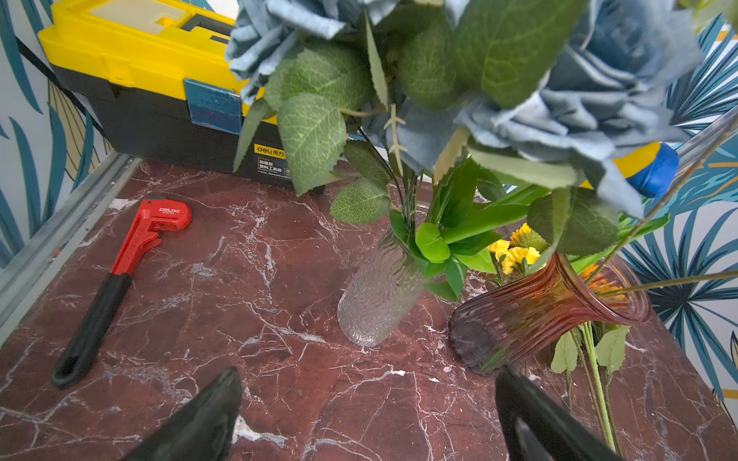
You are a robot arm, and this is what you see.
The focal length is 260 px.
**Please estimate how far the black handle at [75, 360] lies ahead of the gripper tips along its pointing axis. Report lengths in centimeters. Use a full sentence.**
Looking down the gripper's axis, the fingertips are behind the black handle at [75, 360] by 10.9 centimeters.

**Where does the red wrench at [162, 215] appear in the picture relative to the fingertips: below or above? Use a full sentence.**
In the picture, the red wrench at [162, 215] is above the fingertips.

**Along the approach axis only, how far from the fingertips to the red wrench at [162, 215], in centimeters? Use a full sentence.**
The forward distance from the fingertips along the gripper's axis to the red wrench at [162, 215] is 26.1 centimeters.

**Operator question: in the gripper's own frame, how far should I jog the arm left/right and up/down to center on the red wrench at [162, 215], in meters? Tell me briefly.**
The gripper should go 0.281 meters left and 0.055 meters down.

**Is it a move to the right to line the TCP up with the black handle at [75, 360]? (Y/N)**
N.

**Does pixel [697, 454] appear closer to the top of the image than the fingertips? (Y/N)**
N.

